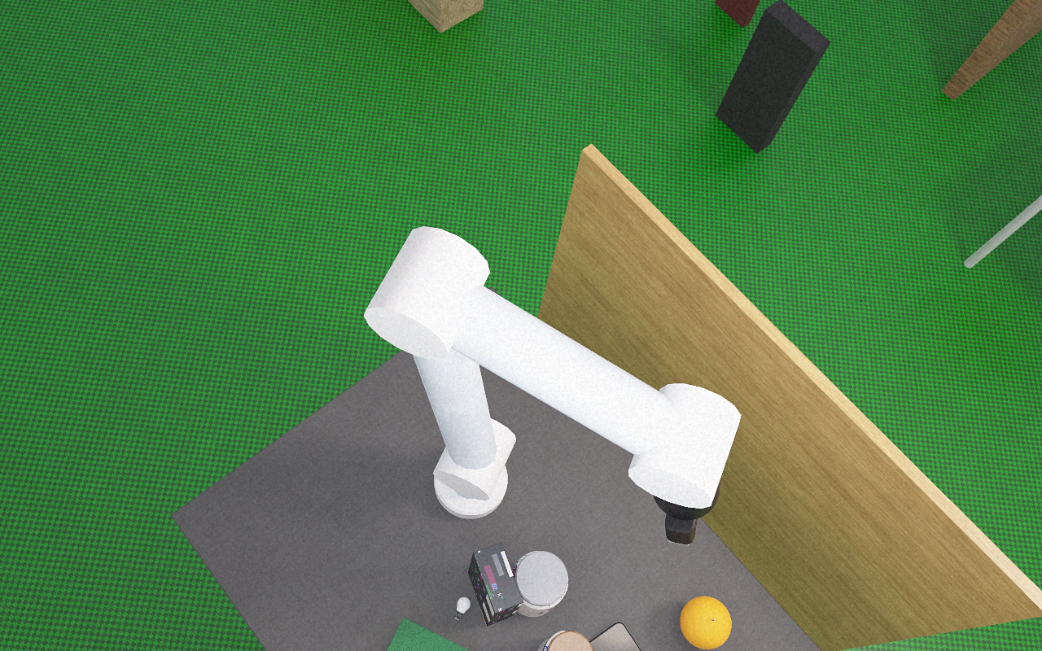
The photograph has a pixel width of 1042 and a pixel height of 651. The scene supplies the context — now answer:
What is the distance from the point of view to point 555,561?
3.990 feet

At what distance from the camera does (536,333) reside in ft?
2.683

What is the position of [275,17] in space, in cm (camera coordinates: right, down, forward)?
(-78.3, -98.3, 278.1)

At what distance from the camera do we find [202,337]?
91.20 inches

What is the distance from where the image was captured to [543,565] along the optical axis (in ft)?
3.978

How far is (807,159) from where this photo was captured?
2.751m

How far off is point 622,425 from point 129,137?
2.212 meters

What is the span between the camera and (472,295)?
807mm

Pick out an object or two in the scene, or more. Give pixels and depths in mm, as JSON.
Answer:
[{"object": "jar", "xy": [540, 582], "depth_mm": 1203}]

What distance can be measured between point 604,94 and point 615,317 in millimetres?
1370

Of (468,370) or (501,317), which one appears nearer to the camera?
(501,317)

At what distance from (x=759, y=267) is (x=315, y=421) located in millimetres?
1600

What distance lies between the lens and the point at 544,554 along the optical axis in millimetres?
1219

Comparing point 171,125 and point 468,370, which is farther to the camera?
point 171,125

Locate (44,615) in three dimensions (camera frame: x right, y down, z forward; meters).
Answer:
(-1.095, 0.667, 2.003)

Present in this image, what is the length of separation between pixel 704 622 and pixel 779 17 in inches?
68.02

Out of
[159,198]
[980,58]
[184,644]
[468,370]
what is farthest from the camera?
[980,58]

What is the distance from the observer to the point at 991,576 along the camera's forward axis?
3.844 feet
